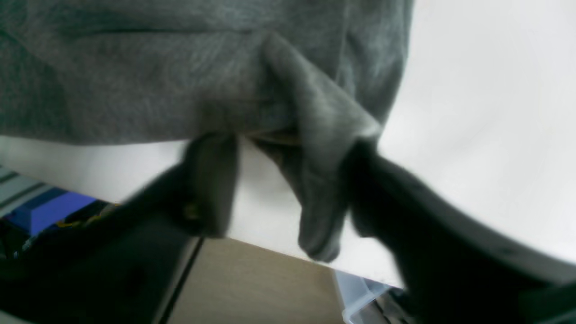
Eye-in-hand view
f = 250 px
Tell me which of pixel (264,239) and pixel (28,186) sits nearer to the lens. -> pixel (264,239)
From the camera, how far is pixel (149,155)? In cm, please. -> 14.8
For pixel (40,189) and pixel (106,165), whose distance to the camera is larger? -> pixel (40,189)
